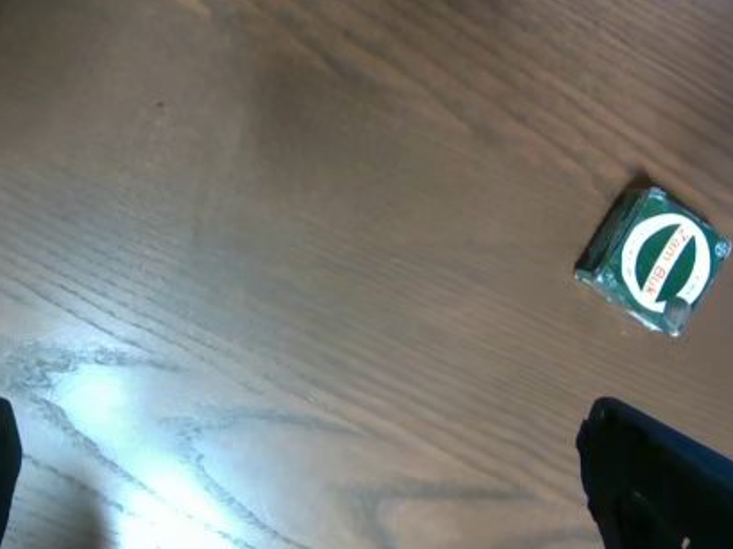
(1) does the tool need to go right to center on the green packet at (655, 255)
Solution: Yes
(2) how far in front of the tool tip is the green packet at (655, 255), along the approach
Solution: Approx. 216 millimeters
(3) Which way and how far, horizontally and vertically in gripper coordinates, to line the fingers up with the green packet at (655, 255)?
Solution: 204 millimeters right / 85 millimeters down
